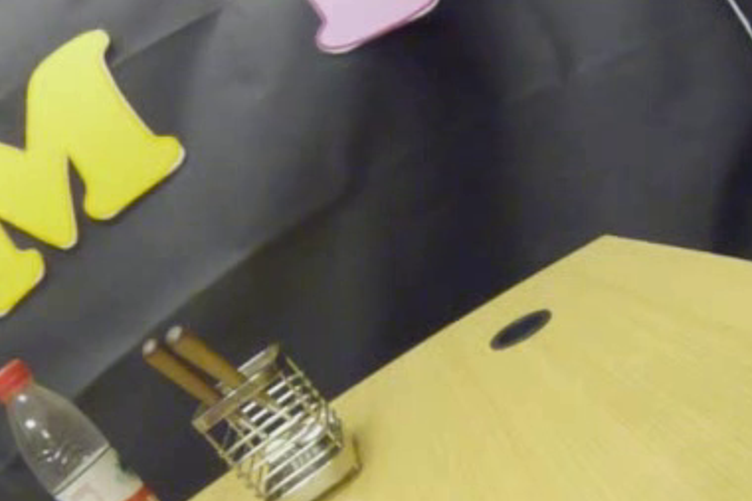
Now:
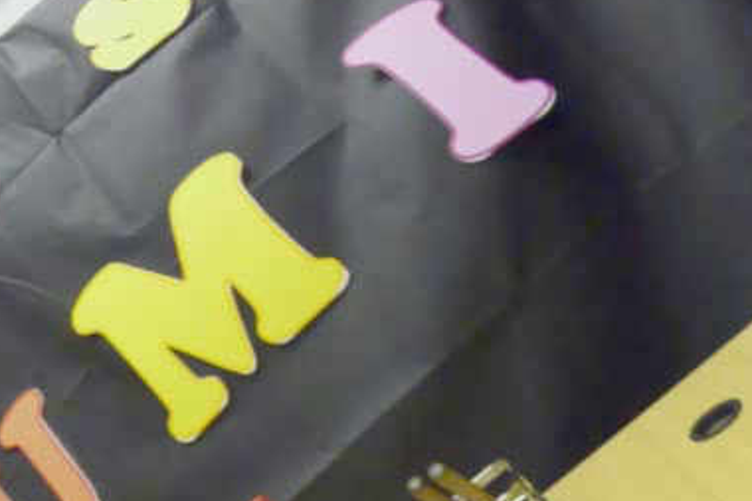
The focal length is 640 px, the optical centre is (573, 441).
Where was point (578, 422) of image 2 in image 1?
[393, 328]
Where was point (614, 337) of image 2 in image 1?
[442, 247]
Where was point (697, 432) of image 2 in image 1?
[499, 340]
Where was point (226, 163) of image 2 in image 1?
[95, 39]
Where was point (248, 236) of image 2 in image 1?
[95, 110]
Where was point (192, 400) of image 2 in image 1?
[9, 273]
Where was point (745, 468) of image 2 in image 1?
[542, 381]
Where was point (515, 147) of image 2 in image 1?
[384, 44]
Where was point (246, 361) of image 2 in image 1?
[67, 235]
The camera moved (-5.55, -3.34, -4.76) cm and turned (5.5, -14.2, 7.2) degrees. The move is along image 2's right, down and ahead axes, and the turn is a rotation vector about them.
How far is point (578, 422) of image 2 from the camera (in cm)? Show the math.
Same point in image 1: (393, 328)
Lens distortion: too large to triangulate
Depth ≈ 85.8 cm
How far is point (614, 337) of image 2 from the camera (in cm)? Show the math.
Same point in image 1: (442, 247)
Lens distortion: too large to triangulate
Depth ≈ 83.7 cm
